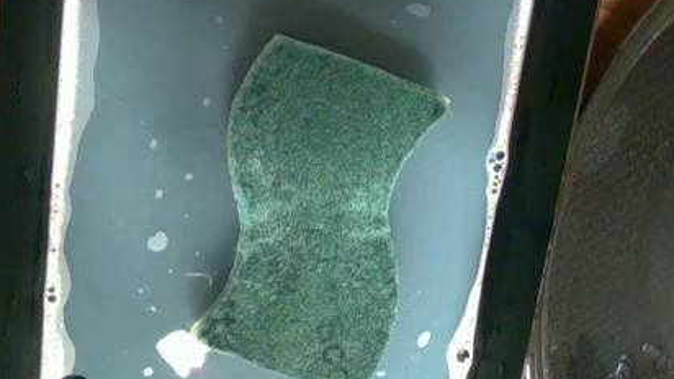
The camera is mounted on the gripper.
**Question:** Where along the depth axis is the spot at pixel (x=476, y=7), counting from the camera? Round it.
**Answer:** approx. 21 centimetres

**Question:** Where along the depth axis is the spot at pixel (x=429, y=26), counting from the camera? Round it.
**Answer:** approx. 21 centimetres

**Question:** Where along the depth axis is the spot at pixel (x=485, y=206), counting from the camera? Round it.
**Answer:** approx. 22 centimetres

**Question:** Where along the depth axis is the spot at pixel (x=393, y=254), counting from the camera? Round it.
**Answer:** approx. 20 centimetres

